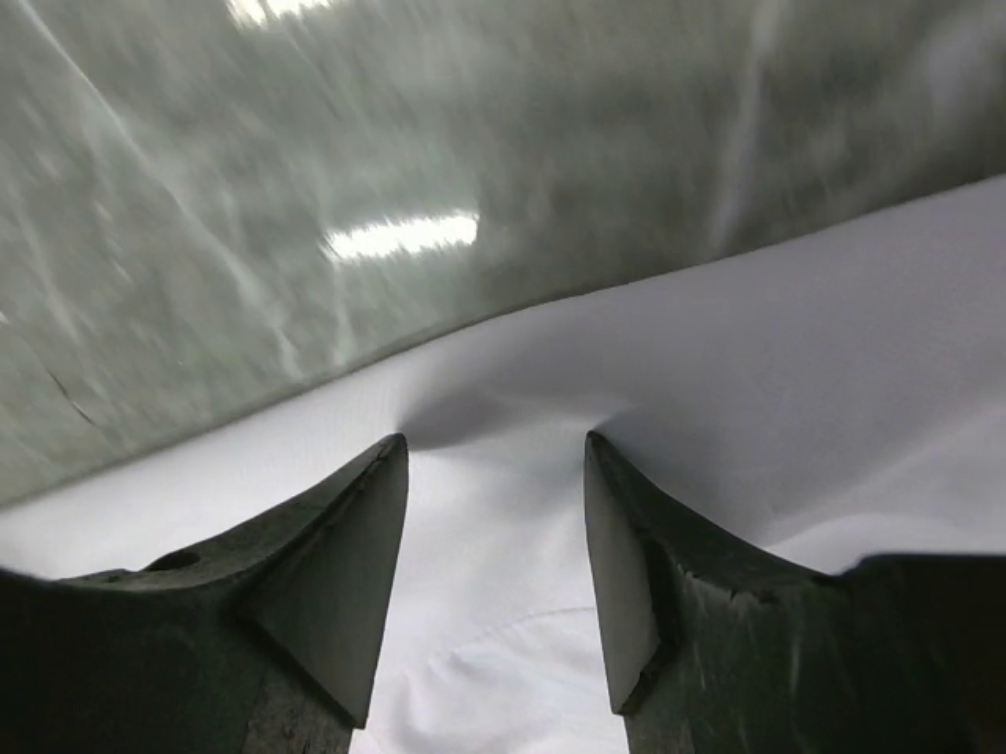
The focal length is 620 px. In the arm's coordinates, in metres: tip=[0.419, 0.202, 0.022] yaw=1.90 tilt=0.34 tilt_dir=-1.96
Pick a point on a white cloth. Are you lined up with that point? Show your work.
White cloth: at (808, 385)
Where the gripper would land: (495, 445)
Gap right in the image ~ 0.063 m
Gap up in the image ~ 0.031 m
Image right, in the arm's axes = (cos(yaw), sin(yaw)) = (cos(1.90), sin(1.90)) = (-0.323, 0.946)
Image up, in the arm's axes = (-sin(yaw), cos(yaw)) = (-0.946, -0.323)
Move = gap right * image right + gap up * image up = 0.063 * (-0.323, 0.946) + 0.031 * (-0.946, -0.323) = (-0.050, 0.050) m
Target = tip + move = (0.419, 0.202) + (-0.050, 0.050) = (0.369, 0.252) m
Length of the move = sqrt((-0.050)**2 + 0.050**2) = 0.071 m
Lined up (within 0.02 m)? 0.071 >= 0.02, so no
